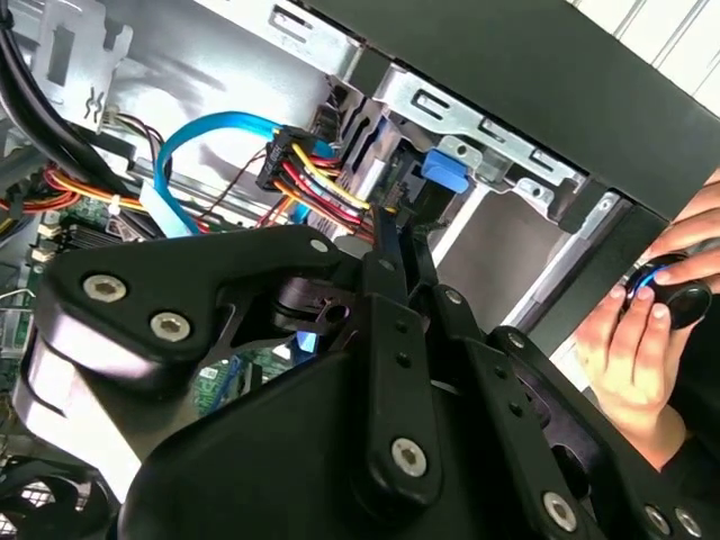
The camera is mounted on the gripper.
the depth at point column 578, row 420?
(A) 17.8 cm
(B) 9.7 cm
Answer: B
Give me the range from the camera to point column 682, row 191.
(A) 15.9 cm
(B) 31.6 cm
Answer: A
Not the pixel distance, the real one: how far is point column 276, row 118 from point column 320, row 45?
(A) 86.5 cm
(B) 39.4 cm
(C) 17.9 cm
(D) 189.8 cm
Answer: C
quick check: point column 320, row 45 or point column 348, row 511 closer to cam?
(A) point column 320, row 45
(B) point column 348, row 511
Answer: B
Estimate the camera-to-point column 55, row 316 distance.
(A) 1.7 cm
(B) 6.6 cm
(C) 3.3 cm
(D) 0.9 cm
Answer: B
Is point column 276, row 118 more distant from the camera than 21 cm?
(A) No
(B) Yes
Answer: B
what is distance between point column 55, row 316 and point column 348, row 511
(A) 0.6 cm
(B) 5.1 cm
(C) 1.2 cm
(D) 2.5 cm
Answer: B
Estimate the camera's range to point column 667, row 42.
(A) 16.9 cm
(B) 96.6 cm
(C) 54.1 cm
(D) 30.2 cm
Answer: D
